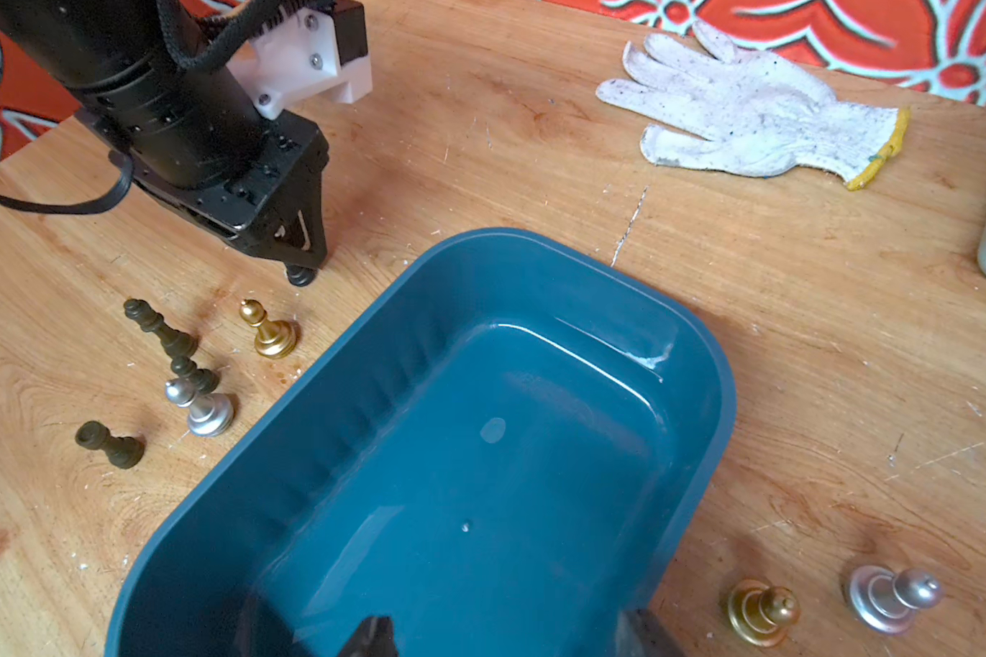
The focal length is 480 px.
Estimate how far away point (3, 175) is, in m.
0.45
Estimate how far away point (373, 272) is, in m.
0.34
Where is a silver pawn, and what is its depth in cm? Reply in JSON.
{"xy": [887, 596], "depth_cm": 20.1}
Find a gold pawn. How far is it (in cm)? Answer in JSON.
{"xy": [273, 330], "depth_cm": 30.8}
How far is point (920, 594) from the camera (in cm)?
18.0
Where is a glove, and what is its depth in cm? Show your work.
Location: (767, 117)
Opposite edges: (626, 70), (874, 176)
Apparent span = √((874 - 626)² + (176 - 70)²) = 270 px
Physical span ≈ 20.7 cm
Distance = focal length · physical span / apparent span = 480 · 20.7 / 270 = 36.8 cm
